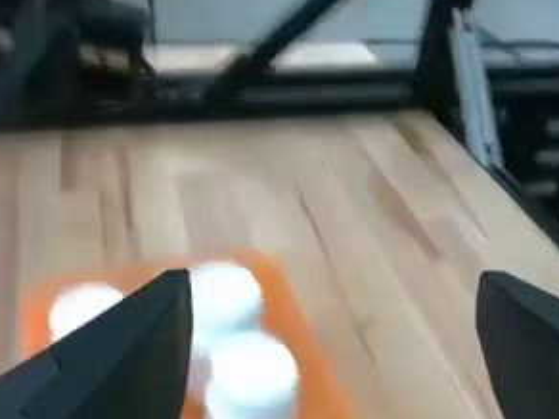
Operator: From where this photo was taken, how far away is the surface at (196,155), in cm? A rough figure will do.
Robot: 53 cm
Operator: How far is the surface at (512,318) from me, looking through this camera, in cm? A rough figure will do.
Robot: 9 cm
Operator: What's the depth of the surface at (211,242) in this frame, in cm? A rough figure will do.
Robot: 45 cm
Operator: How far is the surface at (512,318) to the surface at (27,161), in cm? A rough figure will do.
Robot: 48 cm
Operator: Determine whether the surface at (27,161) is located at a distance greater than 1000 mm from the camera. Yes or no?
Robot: no
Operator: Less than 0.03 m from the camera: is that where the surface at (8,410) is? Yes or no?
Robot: no
